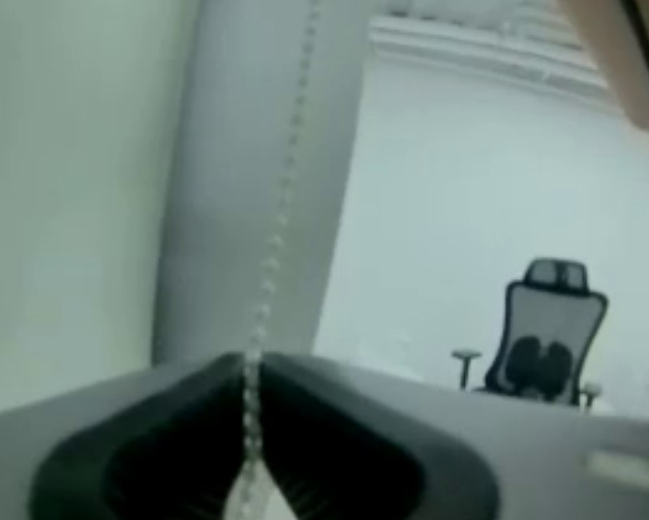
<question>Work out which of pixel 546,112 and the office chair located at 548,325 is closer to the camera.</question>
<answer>the office chair located at 548,325</answer>
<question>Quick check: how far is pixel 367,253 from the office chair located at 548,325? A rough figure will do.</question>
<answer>3 ft</answer>
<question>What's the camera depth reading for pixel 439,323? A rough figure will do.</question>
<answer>7 ft</answer>
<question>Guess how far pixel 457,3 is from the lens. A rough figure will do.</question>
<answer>7 ft</answer>
